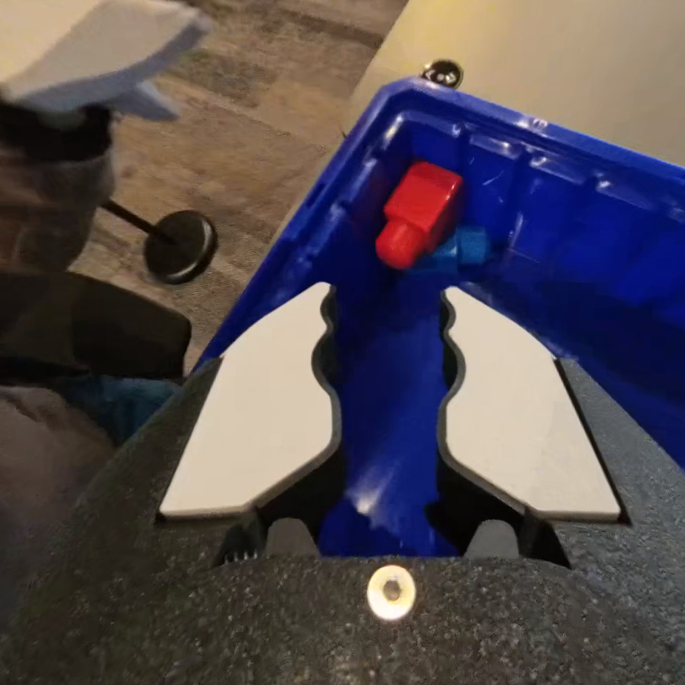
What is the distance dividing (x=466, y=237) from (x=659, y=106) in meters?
0.171

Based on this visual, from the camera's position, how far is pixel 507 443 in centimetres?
7.0

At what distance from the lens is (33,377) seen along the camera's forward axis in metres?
0.477

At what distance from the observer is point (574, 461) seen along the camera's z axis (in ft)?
0.215

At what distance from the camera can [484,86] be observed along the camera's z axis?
11.09 inches

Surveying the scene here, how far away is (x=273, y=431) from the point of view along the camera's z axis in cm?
7.8

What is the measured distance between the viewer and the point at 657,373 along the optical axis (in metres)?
0.214

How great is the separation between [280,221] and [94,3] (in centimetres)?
116.2

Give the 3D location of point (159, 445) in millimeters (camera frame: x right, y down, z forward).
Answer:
(-32, 18, 77)

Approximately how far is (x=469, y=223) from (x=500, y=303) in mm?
59

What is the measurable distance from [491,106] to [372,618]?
20.6 cm

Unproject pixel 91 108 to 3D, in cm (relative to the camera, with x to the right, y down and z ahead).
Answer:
(-9.5, -9.1, 16.0)

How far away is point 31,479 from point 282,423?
0.357 metres

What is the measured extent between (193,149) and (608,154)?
1498 millimetres

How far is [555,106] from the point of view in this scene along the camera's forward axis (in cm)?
26.2

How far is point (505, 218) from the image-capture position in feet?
0.742

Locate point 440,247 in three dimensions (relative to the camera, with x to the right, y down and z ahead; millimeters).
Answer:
(64, -61, 242)

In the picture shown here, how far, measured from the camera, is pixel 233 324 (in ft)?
0.645
